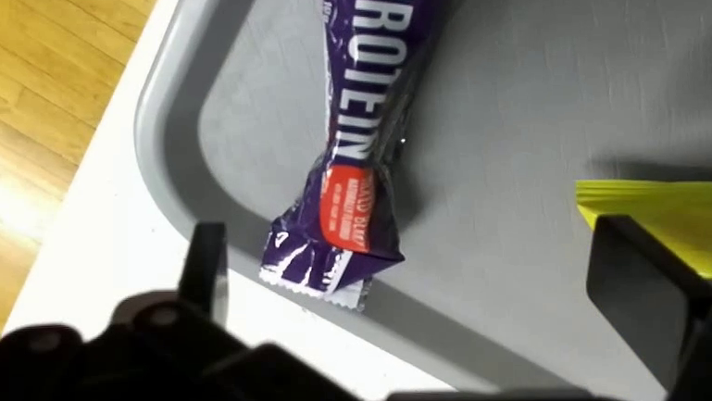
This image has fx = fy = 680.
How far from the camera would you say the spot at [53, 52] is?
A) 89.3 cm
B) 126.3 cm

B)

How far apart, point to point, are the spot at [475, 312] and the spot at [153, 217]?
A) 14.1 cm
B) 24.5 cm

A)

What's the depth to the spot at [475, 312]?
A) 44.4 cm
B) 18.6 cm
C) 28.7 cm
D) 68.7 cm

C)

